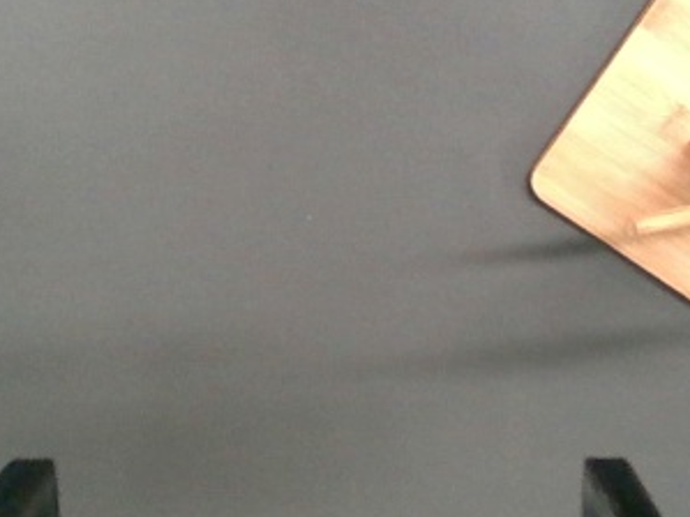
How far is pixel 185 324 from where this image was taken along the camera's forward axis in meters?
0.587

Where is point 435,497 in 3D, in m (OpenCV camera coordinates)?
(0.060, 0.156, 0.605)

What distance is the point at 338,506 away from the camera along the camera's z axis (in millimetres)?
611

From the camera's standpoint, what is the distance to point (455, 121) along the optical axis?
546 millimetres

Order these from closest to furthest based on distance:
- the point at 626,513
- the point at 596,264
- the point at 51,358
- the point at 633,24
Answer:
the point at 626,513 < the point at 633,24 < the point at 596,264 < the point at 51,358

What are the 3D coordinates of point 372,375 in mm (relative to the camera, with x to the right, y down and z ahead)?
(18, 74, 588)

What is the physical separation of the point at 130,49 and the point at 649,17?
0.316m

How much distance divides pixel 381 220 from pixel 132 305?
17.1cm

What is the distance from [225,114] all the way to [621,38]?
0.248 metres

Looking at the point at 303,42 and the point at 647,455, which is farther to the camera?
the point at 647,455

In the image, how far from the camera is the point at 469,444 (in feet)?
1.953

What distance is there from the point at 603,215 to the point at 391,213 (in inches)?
5.15

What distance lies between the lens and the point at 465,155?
0.551m

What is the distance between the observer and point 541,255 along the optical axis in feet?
1.846

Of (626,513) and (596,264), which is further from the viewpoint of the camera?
(596,264)

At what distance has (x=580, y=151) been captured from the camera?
53.9cm

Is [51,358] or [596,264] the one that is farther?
[51,358]

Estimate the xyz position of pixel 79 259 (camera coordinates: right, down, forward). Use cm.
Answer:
(-17.1, 0.0, 58.1)

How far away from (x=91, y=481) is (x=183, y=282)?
0.504 feet

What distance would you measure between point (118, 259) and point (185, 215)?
5.3cm

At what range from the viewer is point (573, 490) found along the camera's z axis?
59.9 cm

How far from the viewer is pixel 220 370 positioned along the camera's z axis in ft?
1.947

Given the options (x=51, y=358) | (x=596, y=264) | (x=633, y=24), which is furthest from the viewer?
(x=51, y=358)
